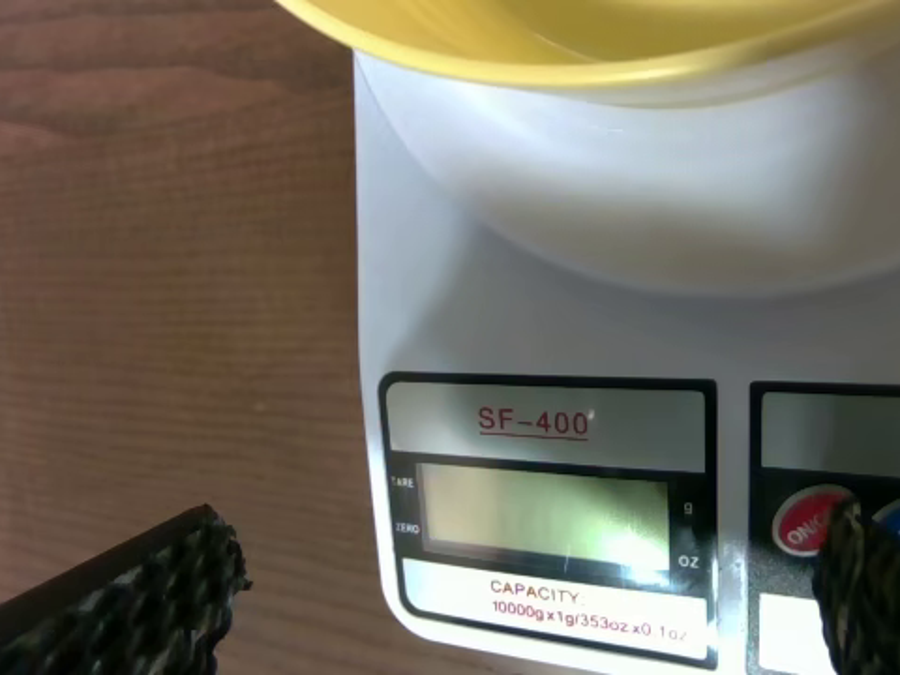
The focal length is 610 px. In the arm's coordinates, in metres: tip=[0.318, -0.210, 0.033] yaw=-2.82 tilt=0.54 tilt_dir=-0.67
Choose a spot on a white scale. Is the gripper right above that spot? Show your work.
White scale: at (591, 405)
Going straight down, the gripper lands at: (565, 511)
Error right in the picture ≈ 0.006 m
Error up in the picture ≈ 0.021 m
Picture right, in the arm's axes = (cos(yaw), sin(yaw)) = (cos(-2.82), sin(-2.82)) = (-0.949, -0.316)
Picture up, in the arm's axes = (-sin(yaw), cos(yaw)) = (0.316, -0.949)
Move = error right × picture right + error up × picture up = 0.006 × (-0.949, -0.316) + 0.021 × (0.316, -0.949) = (0.001, -0.022) m
Goal = tip + move = (0.318, -0.210) + (0.001, -0.022) = (0.319, -0.232) m
Length of the move = √(0.001² + (-0.022)²) = 0.022 m
Lined up (within 0.02 m)? 0.022 ≥ 0.02, so no
